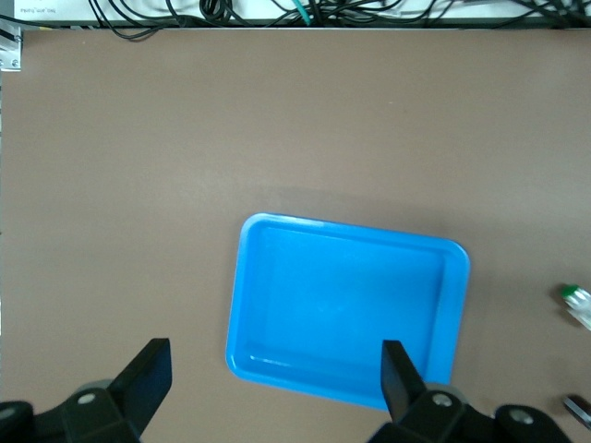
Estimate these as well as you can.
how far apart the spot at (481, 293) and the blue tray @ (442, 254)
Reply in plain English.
The blue tray @ (442, 254) lies at a distance from the spot at (481, 293) of about 8.4 centimeters.
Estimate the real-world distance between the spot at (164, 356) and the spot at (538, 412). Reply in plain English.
The distance from the spot at (164, 356) to the spot at (538, 412) is 12.9 centimeters.
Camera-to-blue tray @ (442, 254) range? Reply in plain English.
The blue tray @ (442, 254) sits 52.1 centimeters from the camera.
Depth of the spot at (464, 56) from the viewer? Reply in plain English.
The camera sees the spot at (464, 56) at a depth of 51.2 centimeters.
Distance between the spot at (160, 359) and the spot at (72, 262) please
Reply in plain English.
The segment joining the spot at (160, 359) and the spot at (72, 262) has a length of 59.1 centimeters.
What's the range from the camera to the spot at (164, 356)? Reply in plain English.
In this image, the depth of the spot at (164, 356) is roughly 14.5 centimeters.
